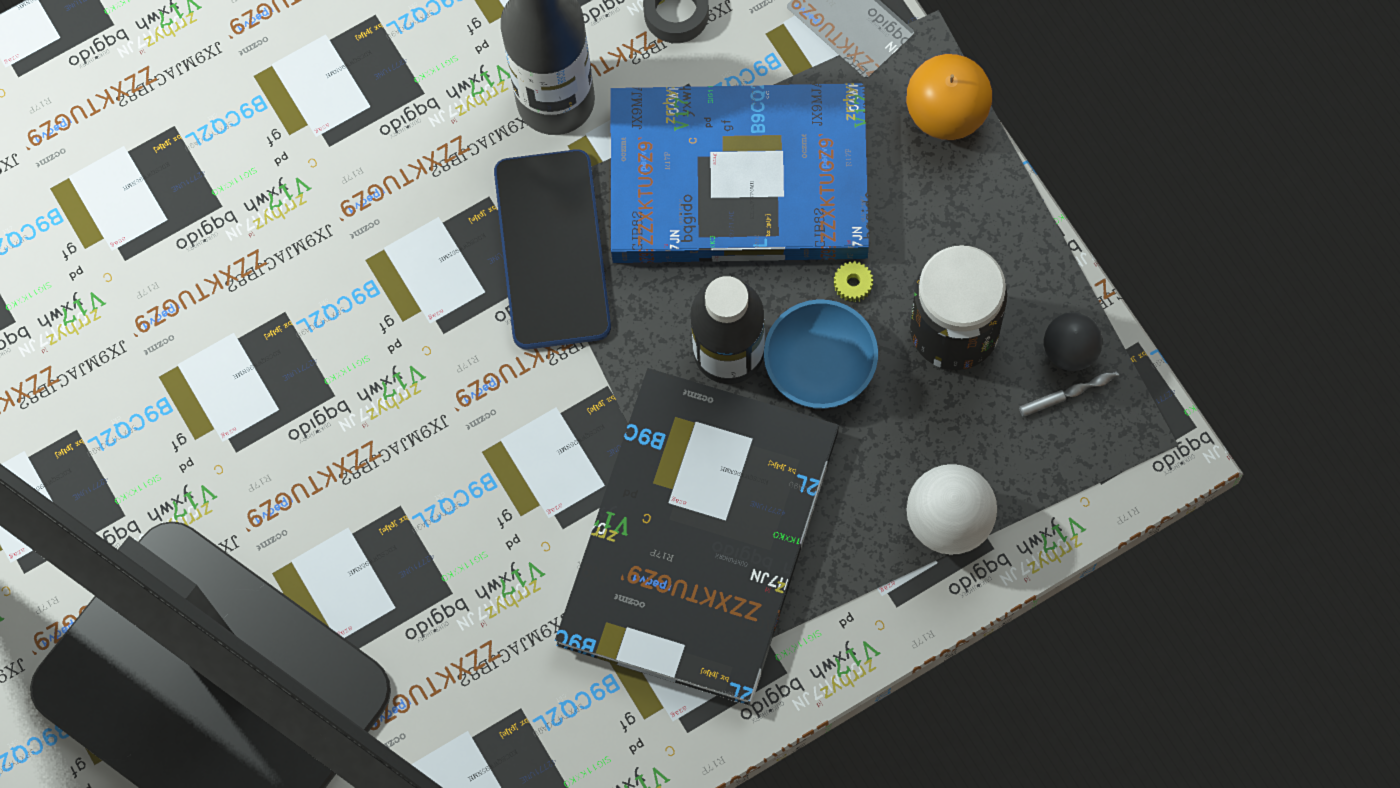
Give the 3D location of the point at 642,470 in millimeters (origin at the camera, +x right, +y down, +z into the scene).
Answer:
(-42, 55, 2174)

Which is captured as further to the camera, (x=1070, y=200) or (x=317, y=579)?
(x=1070, y=200)

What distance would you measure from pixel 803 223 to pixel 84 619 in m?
0.59

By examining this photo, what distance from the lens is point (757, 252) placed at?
222.2cm

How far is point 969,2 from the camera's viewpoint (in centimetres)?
320.1

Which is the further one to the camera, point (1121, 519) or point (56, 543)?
point (1121, 519)

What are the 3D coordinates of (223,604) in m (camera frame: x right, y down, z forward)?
(-0.342, 0.151, 2.160)

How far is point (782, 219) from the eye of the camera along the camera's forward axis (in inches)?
87.43

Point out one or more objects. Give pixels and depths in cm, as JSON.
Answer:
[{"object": "ball", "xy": [1073, 341], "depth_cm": 217.0}, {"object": "card", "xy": [855, 29], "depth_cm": 229.3}]

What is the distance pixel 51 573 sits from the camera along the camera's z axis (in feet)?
7.15

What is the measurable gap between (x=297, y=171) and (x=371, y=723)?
1.410ft

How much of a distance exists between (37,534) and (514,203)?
517 millimetres

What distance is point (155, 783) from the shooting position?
6.963ft

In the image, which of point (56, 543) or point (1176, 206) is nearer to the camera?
point (56, 543)

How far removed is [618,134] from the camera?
2244mm

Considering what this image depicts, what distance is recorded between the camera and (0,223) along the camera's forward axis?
226.3 cm

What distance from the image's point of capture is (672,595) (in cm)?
214.5

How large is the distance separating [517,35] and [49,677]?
0.57 meters
